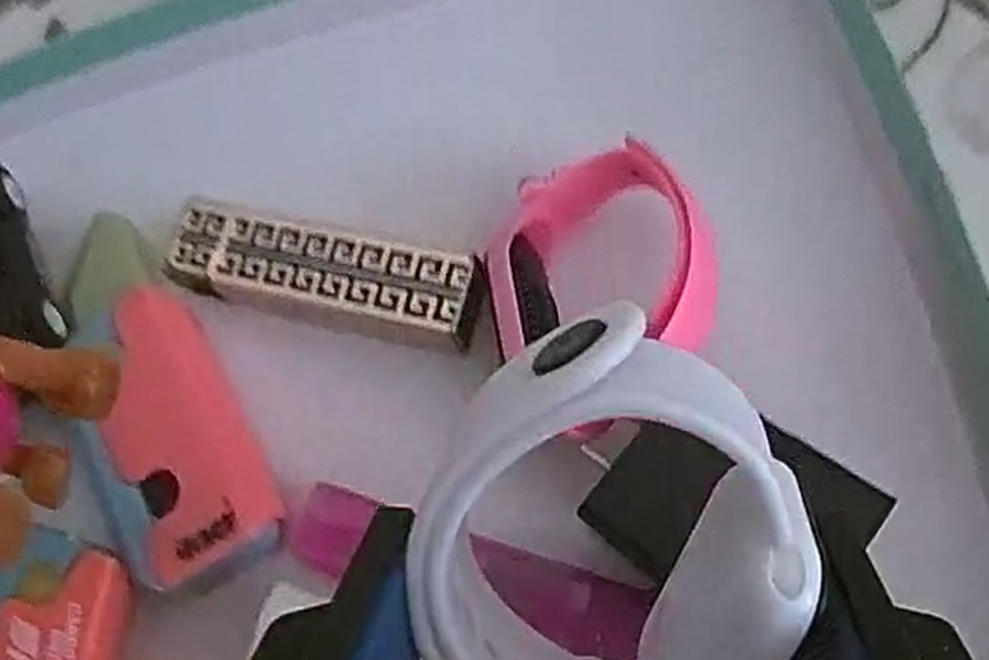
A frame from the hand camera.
**After a vertical flip (top swapped with bottom), which half of the image would the orange-pink toy seen at 182,433 be in, left or right?**
Left

**Once the picture is rotated 180 degrees, which would have the smaller top-origin y pixel value, the orange-pink toy seen at 182,433 or the gold patterned bar seen at 326,273?**
The orange-pink toy

**Suppose one were moved onto the camera's line of sight to the other, both keeping their distances. Which of the white wristband seen at 706,569 or the gold patterned bar seen at 326,273 would be blocked?**
The gold patterned bar

**Put a dot at the midpoint of the orange-pink toy seen at 182,433 and the white wristband seen at 706,569: is the white wristband seen at 706,569 to the dot's left or right?**
Right

**Seen from the camera, does reaching the gold patterned bar seen at 326,273 from its right put the hand between the white wristband seen at 706,569 and the gold patterned bar seen at 326,273?**
Yes

**One statement says the gold patterned bar seen at 326,273 is right of the image centre; another says it is left. Which should be rejected, the first or the second?**
The first

